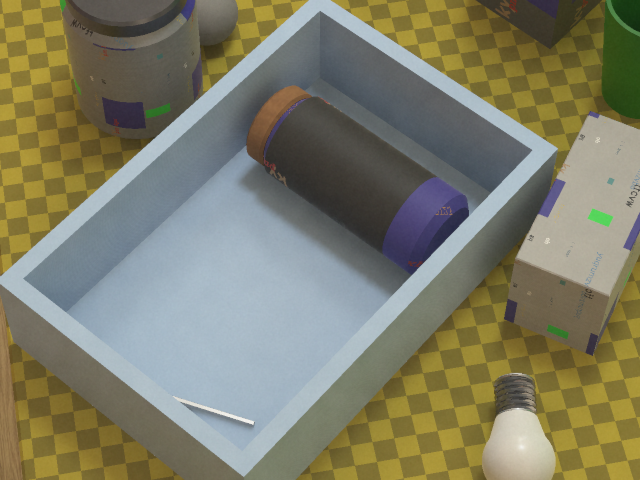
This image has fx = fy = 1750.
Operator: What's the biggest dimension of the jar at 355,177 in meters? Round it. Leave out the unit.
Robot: 0.15
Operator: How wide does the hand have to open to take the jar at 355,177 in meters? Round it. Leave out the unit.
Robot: 0.06
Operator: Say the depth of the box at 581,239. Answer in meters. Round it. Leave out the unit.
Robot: 1.07
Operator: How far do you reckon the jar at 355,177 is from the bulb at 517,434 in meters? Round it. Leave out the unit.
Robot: 0.20
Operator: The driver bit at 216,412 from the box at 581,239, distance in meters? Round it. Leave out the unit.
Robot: 0.25
